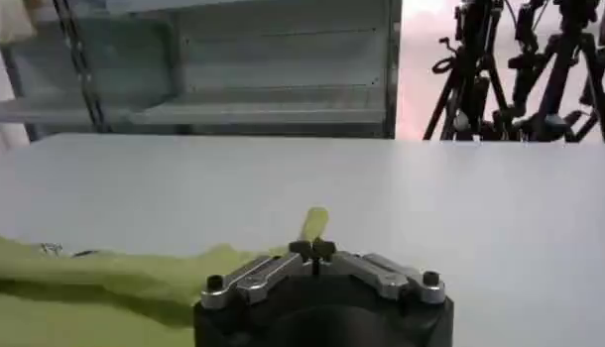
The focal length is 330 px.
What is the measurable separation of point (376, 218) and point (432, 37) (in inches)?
42.96

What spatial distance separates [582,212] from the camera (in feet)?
1.076

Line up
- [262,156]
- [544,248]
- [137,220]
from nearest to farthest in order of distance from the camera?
1. [544,248]
2. [137,220]
3. [262,156]

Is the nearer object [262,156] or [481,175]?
[481,175]

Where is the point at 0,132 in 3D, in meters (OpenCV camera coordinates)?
(-1.907, -0.259, 2.067)

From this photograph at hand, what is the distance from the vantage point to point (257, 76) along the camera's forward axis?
4.565 feet

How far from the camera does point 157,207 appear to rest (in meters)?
0.404

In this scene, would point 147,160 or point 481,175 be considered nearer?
point 481,175

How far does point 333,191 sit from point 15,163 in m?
0.598

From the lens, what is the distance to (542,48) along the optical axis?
38.32 inches

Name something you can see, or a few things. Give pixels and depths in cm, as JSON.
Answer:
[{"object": "shirt", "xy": [73, 286], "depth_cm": 28.2}]

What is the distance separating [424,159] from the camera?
48.0 centimetres

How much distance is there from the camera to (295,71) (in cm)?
134.7

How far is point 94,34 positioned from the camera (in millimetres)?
1056

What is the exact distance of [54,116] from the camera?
1.253 metres

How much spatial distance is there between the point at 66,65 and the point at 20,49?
24.6 cm

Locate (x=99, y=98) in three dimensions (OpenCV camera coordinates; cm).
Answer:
(-67.3, -24.8, 108.7)

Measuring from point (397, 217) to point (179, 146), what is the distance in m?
0.440
